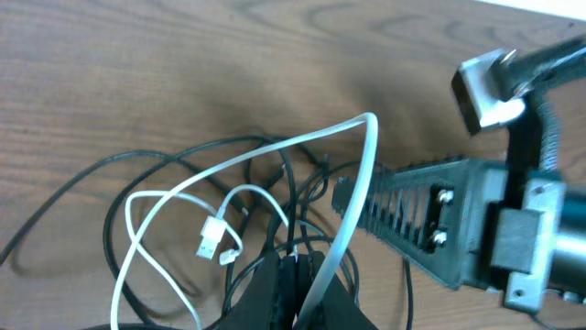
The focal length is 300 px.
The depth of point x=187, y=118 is 30.3 cm.
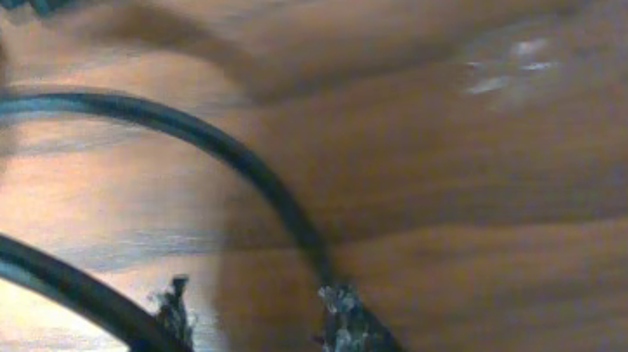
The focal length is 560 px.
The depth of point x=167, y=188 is 11.6 cm.
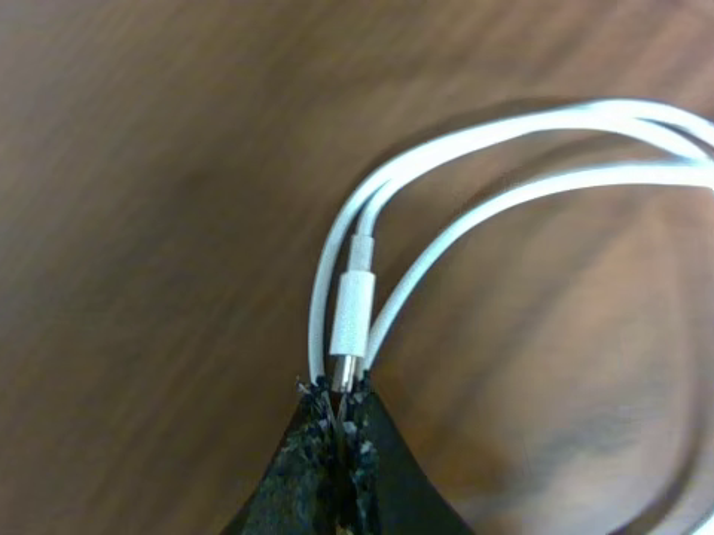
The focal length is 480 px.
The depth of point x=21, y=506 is 10.5 cm.
